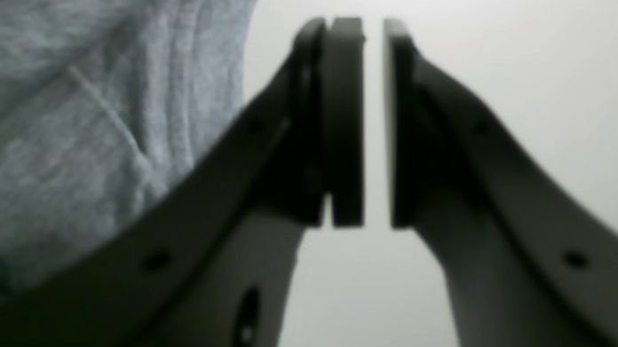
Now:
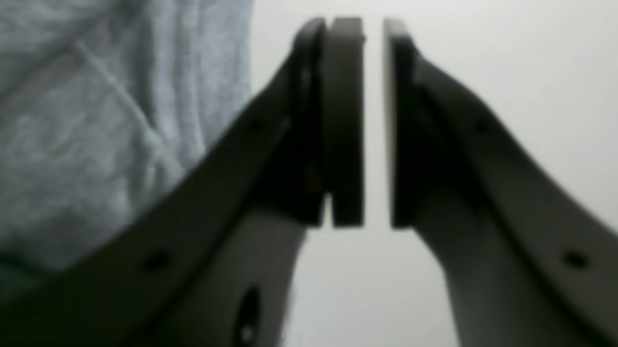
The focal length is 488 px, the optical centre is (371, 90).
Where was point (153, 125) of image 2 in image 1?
[143, 149]
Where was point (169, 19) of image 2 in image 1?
[163, 45]
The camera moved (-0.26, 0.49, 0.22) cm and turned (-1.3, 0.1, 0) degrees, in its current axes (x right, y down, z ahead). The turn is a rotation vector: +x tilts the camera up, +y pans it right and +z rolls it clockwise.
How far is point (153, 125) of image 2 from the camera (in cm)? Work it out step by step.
Match in image 1: (143, 149)
Lens distortion: small
Without the rotation = (143, 149) rotated by (1.3, -0.1, 0) degrees = (143, 138)
Shift in y = 138 − 125 = 13 px
Pixels from centre = 138 − 90 = 48 px
Depth = (focal length × move down − pixels from centre × move ahead) ÷ shift = (488 × 0.49 − 48 × 0.22) ÷ 13 = (239.12 − 10.56) ÷ 13 = 228.56 ÷ 13 = 17.6 cm
